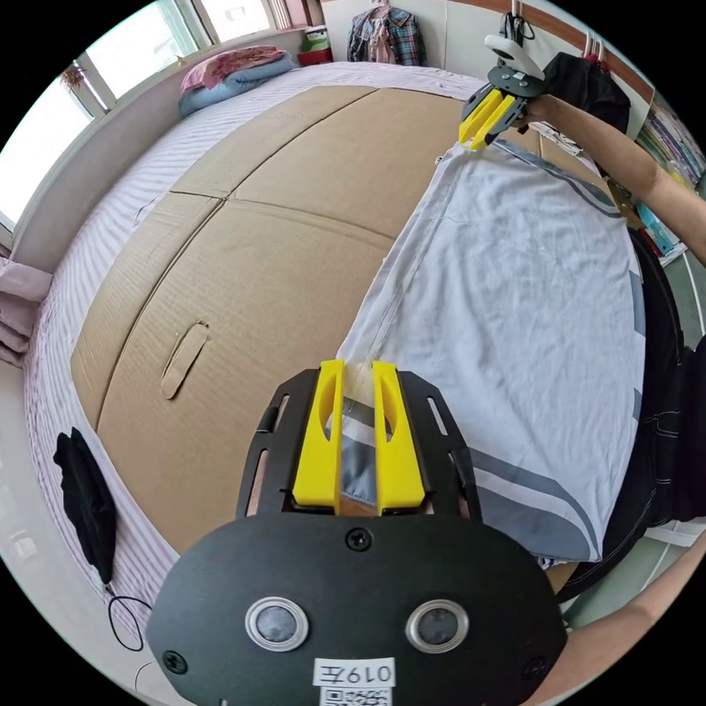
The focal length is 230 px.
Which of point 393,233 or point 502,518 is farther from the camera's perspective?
point 393,233

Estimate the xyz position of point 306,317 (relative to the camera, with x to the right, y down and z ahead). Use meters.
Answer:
(-0.056, -0.043, 0.270)

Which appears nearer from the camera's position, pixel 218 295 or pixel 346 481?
pixel 346 481

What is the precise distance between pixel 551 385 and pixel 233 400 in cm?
39.0

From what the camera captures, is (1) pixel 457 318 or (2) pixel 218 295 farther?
(2) pixel 218 295

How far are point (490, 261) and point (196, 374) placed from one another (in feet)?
1.39

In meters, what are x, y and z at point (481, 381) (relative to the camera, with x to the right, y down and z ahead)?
(0.139, 0.029, 0.221)

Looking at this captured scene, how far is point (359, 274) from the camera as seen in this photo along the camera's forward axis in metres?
0.28

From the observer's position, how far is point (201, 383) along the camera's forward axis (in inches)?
10.41

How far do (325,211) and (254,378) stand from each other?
268 millimetres

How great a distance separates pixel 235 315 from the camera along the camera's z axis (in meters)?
0.28

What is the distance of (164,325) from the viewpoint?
11.79 inches

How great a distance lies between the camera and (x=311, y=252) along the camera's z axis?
29.6 centimetres

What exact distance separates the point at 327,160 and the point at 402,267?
0.32 metres

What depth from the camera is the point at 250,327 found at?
0.28 m

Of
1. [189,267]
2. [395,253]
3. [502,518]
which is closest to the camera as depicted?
[502,518]

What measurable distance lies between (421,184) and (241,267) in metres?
0.32

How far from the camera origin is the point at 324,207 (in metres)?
0.32

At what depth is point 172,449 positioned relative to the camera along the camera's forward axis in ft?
0.80

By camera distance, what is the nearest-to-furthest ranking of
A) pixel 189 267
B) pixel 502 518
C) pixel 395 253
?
pixel 502 518
pixel 395 253
pixel 189 267

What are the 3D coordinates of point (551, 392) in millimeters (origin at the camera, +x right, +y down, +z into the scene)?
(239, 44, 209)

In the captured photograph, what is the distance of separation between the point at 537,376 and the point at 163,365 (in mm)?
517

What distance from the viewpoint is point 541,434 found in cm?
19.7
